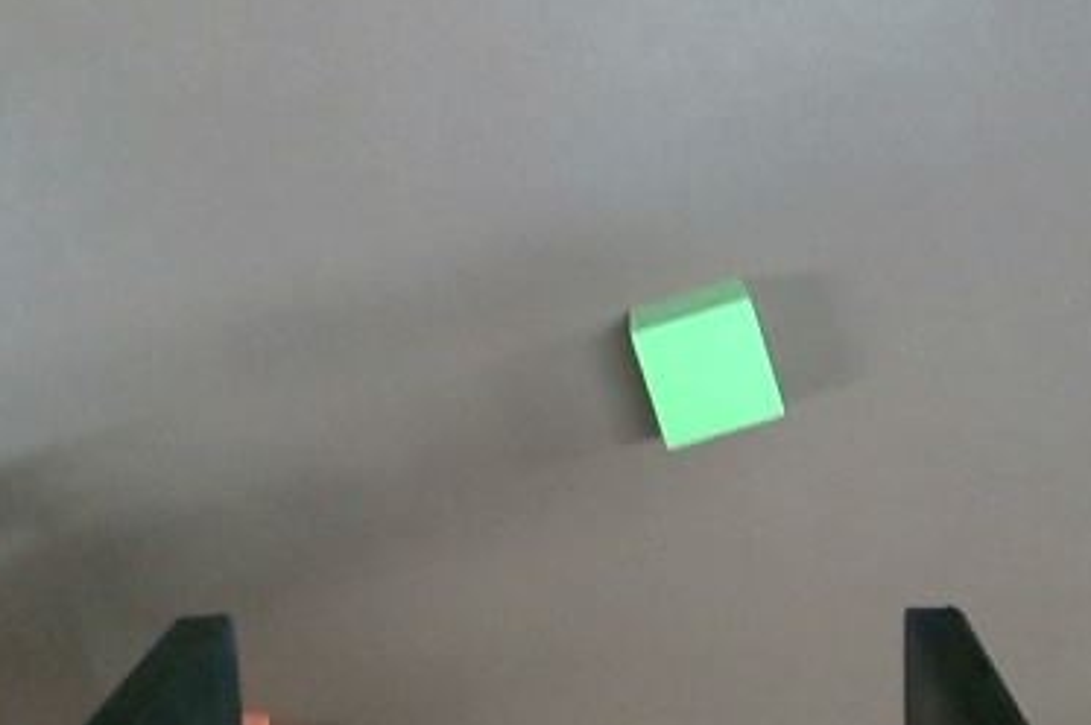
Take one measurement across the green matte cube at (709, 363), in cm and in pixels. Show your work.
Actual span ~ 5.9 cm
Endpoints: (648, 382), (765, 346)
Span in the image = sqrt((765 - 648)**2 + (382 - 346)**2) = 122 px
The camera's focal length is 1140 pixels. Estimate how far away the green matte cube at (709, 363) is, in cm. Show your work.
Distance = focal length * actual span / span in the image = 1140 * 5.9 / 122 = 55.1 cm
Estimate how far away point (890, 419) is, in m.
0.610
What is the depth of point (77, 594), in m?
0.608
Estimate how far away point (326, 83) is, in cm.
58.6
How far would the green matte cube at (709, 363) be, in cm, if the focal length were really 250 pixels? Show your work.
Distance = focal length * actual span / span in the image = 250 * 5.9 / 122 = 12.1 cm
